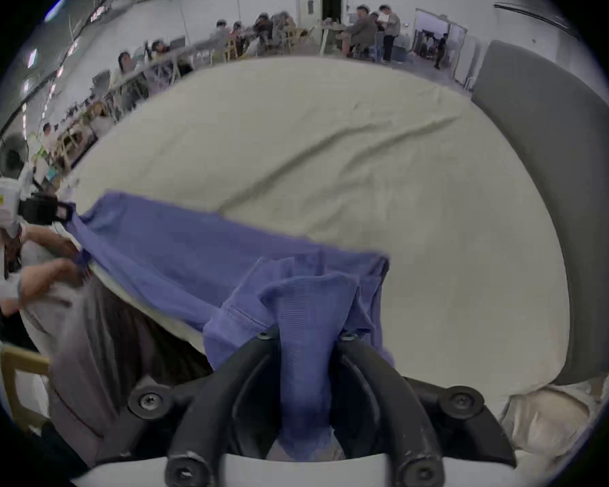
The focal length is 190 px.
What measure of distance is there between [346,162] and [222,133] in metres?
0.28

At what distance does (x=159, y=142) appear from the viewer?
0.38 metres

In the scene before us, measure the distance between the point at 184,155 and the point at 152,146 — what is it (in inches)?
6.90

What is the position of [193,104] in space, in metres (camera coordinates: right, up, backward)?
(-0.392, 0.489, -0.490)

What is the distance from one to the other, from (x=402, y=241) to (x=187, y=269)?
0.27 m

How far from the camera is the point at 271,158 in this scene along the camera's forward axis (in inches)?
11.85

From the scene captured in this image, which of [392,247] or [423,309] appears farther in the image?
[392,247]

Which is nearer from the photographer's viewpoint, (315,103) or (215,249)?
(215,249)

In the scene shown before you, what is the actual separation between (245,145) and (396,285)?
34.0 cm

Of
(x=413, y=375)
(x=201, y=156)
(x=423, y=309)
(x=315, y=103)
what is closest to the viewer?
(x=413, y=375)

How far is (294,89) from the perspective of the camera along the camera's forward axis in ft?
1.58

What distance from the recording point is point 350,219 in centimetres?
24.0

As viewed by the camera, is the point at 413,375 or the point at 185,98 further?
the point at 185,98

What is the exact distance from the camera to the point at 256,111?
0.40 m

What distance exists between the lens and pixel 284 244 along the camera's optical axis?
21.5 centimetres

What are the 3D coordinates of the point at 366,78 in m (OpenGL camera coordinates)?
(0.257, 0.684, -0.580)

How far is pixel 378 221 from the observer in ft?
0.78

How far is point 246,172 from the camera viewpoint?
0.28 meters

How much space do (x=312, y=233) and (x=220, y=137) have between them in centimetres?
30.8

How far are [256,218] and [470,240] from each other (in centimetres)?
31.6

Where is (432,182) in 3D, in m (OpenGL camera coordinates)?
(0.220, 0.104, -0.275)

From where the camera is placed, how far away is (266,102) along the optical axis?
16.89 inches

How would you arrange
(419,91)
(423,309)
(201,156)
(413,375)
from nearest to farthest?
(413,375) < (423,309) < (201,156) < (419,91)
